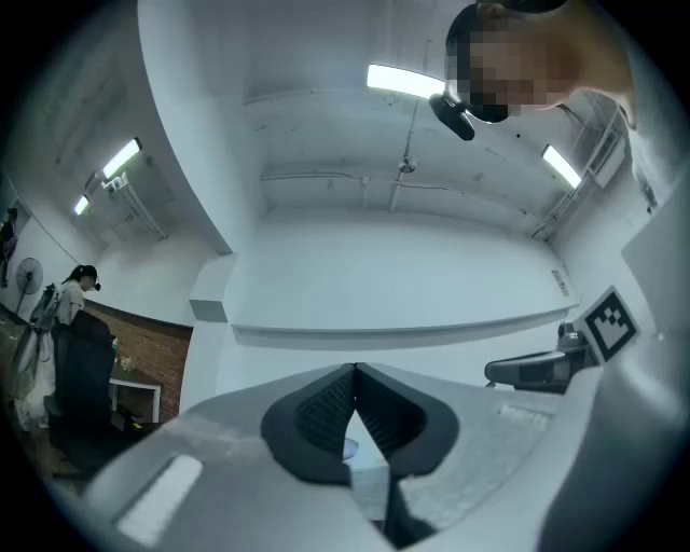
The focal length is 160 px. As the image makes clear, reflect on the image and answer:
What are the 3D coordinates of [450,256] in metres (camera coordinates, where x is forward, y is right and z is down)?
(1.687, 1.165, -0.268)

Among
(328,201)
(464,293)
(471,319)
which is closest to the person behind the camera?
(471,319)

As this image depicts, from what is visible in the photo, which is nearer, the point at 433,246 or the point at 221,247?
the point at 221,247

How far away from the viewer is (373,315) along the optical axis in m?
1.294

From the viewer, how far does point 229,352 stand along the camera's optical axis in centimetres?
110.9

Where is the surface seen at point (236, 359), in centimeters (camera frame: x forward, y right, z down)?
(117.6, -98.7, 70.8)

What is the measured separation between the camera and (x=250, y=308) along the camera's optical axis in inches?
50.17

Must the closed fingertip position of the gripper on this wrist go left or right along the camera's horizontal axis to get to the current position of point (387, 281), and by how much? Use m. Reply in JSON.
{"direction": "right", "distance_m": 0.347}

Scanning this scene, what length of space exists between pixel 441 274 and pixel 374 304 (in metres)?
0.806

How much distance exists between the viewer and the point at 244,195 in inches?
56.67

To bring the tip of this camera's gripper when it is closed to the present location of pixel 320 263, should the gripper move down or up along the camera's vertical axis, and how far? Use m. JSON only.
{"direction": "up", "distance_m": 0.205}

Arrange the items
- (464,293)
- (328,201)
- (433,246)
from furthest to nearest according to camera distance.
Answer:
1. (328,201)
2. (433,246)
3. (464,293)

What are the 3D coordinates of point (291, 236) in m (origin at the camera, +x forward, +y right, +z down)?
(1.744, -0.647, -0.482)

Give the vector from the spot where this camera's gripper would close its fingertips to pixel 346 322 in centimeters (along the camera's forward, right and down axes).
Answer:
(114.4, -2.6, 29.2)

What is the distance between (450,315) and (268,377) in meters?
1.641

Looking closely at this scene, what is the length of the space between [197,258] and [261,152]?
1.527 metres

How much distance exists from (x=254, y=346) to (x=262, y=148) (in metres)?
2.212

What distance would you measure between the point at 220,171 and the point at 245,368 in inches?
67.06

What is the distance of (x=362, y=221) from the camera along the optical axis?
1922 mm

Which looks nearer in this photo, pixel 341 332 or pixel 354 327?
pixel 354 327

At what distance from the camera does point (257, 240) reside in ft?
5.595

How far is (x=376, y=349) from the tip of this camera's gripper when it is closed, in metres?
1.322

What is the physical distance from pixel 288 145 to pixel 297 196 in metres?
0.648

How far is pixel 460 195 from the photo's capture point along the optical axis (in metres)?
1.777

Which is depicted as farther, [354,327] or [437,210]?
[437,210]

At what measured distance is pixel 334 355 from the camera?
126.4cm

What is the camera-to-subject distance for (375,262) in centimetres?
158.6
